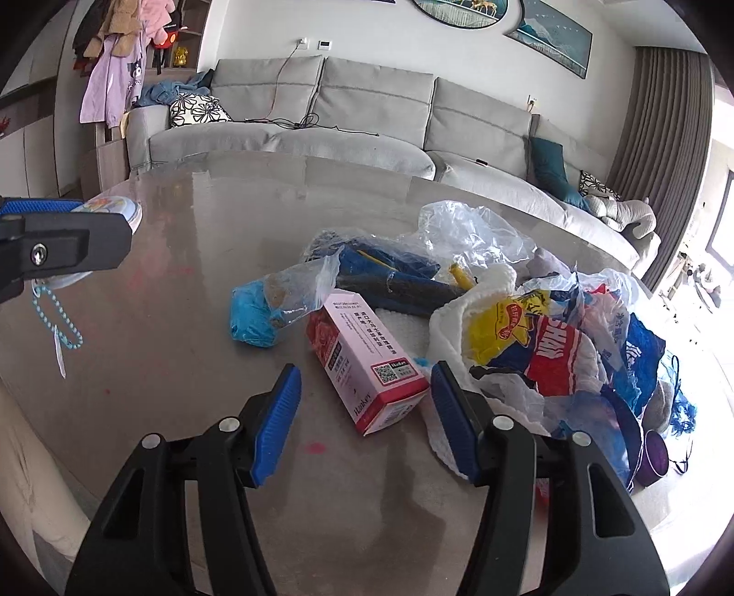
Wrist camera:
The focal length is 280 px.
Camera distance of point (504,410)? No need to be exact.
I'd say 5 in.
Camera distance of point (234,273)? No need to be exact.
I'd say 8 in.
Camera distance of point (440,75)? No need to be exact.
I'd say 59 in.
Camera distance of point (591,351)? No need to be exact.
I'd say 5 in.
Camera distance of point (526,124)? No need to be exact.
I'd say 59 in.
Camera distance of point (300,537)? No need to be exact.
I'd say 3 in.
